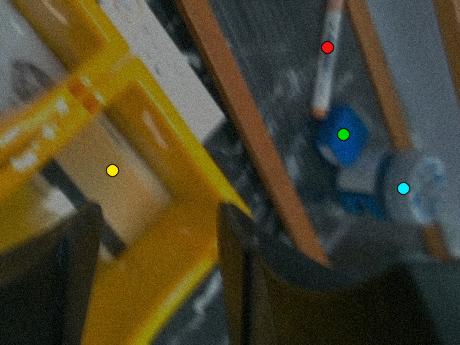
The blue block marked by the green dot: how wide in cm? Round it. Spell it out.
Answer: Five centimetres.
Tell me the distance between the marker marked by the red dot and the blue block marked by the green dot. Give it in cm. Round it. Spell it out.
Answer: Eight centimetres.
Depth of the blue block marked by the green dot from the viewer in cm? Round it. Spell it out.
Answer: Thirty-three centimetres.
